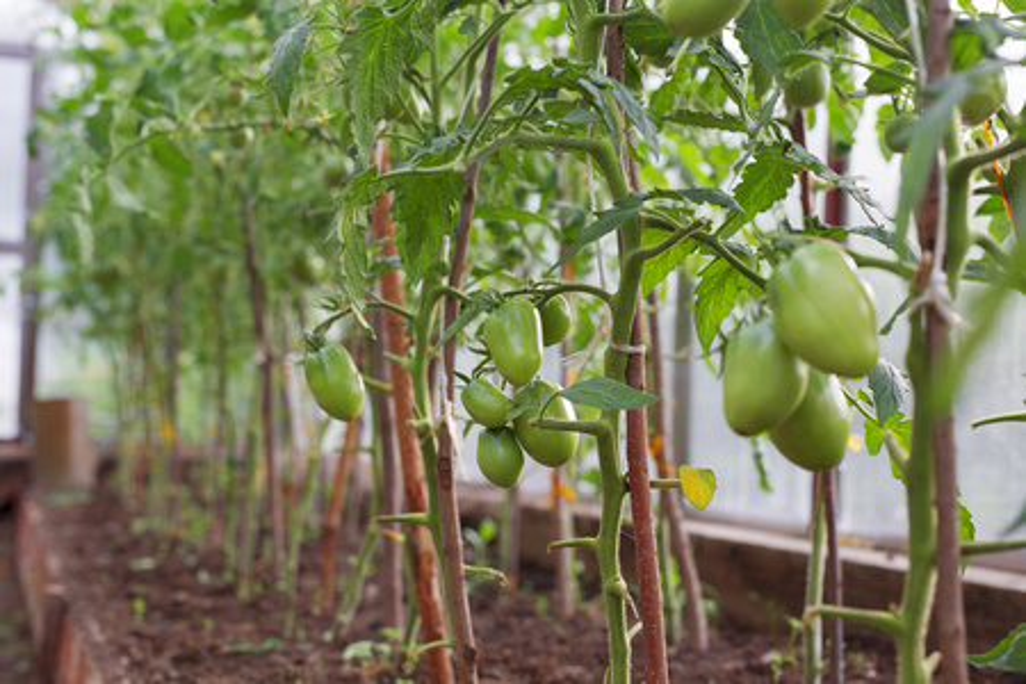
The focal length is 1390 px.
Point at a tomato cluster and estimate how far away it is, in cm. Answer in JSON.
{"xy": [803, 356], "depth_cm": 66.0}
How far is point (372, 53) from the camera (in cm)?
89.7
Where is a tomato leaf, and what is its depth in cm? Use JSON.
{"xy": [422, 217], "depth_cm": 90.9}
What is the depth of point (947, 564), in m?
0.645
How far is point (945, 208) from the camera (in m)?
0.641
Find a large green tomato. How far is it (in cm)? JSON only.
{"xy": [826, 311], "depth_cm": 65.0}
